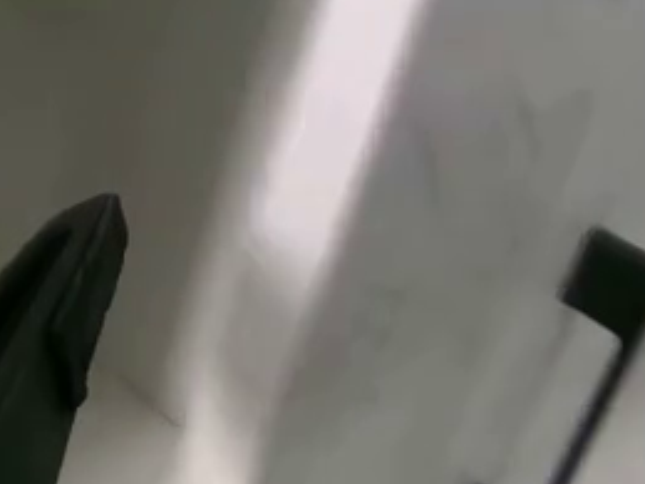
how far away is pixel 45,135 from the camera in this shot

21.7 cm

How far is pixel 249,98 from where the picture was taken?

26.0 cm

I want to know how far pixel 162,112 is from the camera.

23.9 cm

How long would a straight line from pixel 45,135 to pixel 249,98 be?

6.7 cm

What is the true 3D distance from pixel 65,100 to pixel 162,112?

3.1 cm

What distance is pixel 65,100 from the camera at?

21.7 cm

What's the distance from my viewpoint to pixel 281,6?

25.3 cm

